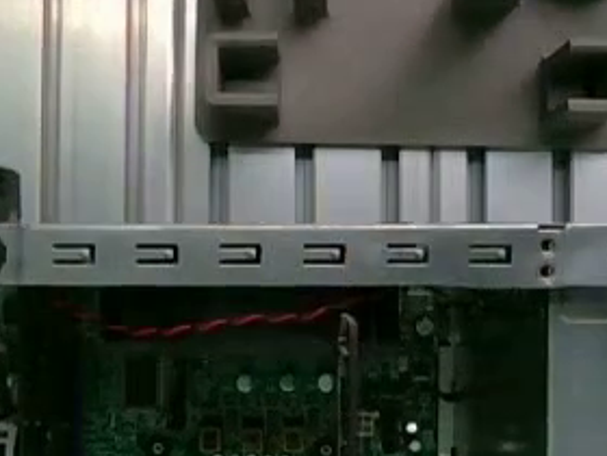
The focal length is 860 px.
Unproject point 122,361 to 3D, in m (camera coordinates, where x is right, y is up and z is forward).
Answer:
(-0.081, -0.060, 0.380)

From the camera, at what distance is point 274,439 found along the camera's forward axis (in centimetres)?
37.7

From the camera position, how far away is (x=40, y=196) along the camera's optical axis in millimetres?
398

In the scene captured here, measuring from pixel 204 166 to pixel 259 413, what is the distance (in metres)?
0.116

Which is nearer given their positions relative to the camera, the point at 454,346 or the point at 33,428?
the point at 33,428

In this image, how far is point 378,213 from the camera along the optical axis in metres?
0.398

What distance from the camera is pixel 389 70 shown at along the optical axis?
39.6cm

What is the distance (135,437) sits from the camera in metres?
0.378

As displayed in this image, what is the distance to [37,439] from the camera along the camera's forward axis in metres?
0.322

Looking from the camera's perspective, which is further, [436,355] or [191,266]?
[436,355]

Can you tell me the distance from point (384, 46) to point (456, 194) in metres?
0.075

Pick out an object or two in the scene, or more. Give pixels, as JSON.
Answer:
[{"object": "ram", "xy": [350, 454]}]

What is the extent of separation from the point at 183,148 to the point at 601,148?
0.193m

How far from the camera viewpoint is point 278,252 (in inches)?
8.89

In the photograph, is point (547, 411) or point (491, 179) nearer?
point (547, 411)

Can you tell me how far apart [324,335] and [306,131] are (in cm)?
9.3

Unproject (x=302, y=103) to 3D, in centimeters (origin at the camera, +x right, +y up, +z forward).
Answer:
(-0.1, 5.7, 39.5)

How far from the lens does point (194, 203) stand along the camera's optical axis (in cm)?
39.9
